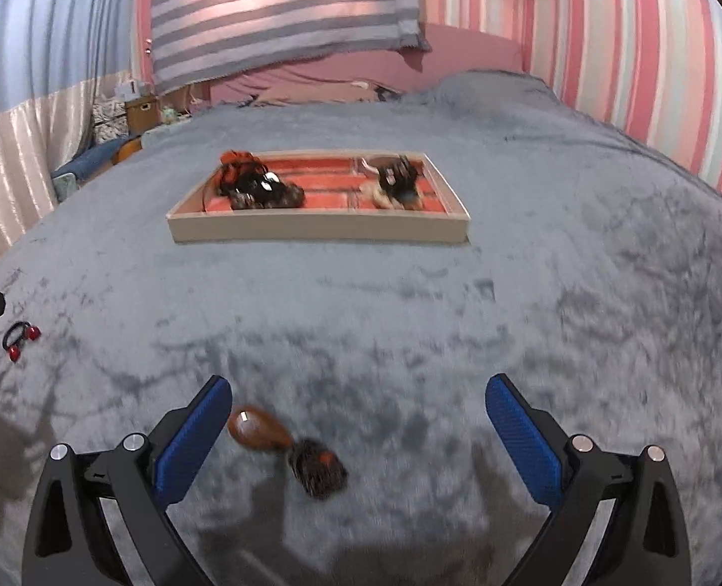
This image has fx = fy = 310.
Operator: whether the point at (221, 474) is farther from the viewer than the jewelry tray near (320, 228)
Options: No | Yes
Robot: No
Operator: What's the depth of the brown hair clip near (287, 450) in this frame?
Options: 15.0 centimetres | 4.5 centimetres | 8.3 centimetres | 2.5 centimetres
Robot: 15.0 centimetres
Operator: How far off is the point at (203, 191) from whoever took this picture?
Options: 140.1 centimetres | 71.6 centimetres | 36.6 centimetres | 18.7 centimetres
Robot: 36.6 centimetres
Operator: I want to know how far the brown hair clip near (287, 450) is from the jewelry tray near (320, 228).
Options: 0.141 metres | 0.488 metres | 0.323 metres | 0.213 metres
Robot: 0.213 metres
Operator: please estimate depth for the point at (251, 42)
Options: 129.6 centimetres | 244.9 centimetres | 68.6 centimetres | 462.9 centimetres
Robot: 129.6 centimetres
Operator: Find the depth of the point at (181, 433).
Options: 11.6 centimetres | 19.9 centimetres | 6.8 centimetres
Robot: 6.8 centimetres
